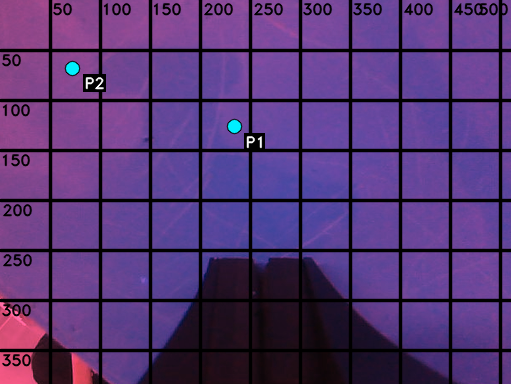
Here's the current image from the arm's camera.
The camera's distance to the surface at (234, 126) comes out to 4 inches.
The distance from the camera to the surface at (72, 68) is 4 inches.
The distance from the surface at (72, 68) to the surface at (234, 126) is 2 inches.
